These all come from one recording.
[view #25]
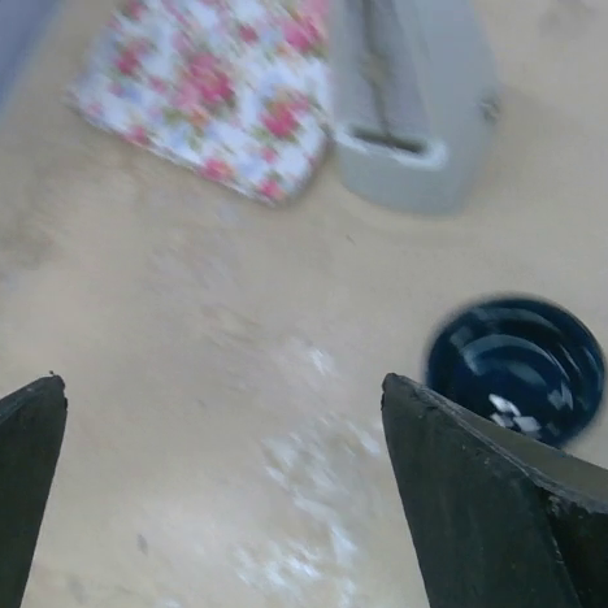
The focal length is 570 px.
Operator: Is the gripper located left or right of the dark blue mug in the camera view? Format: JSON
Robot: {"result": "left"}
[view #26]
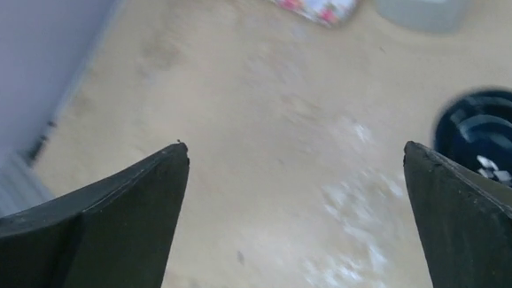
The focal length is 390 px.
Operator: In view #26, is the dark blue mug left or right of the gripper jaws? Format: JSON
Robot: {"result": "right"}
